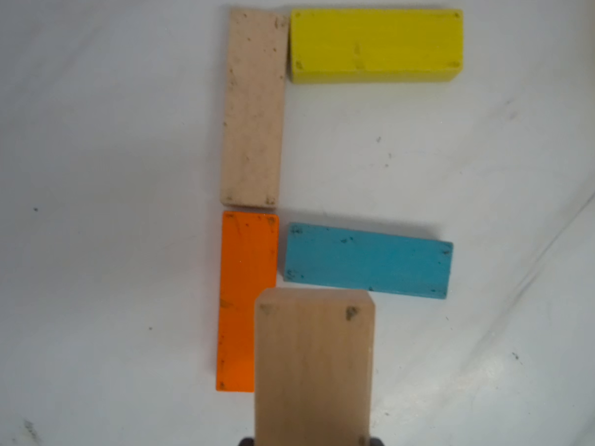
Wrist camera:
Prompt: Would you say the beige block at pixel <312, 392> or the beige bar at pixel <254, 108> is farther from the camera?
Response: beige bar

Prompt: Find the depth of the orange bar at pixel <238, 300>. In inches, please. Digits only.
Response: 6.7

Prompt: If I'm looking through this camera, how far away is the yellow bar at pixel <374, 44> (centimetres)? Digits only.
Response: 16.6

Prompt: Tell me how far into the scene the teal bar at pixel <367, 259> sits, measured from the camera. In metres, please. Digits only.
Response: 0.173

